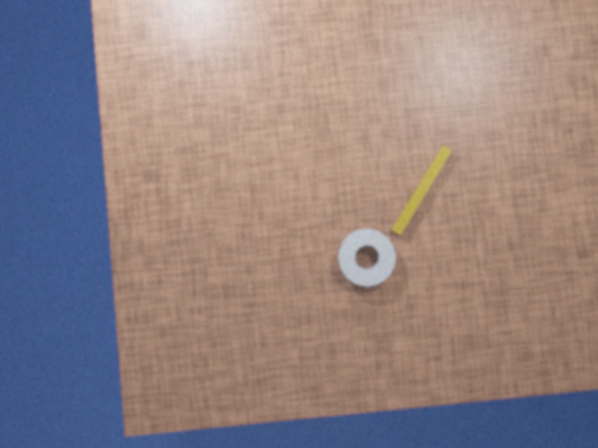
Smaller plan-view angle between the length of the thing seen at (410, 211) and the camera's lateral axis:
58 deg
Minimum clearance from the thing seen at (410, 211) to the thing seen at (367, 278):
12 mm
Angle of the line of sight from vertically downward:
3 deg
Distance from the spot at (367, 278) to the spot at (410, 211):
102 mm
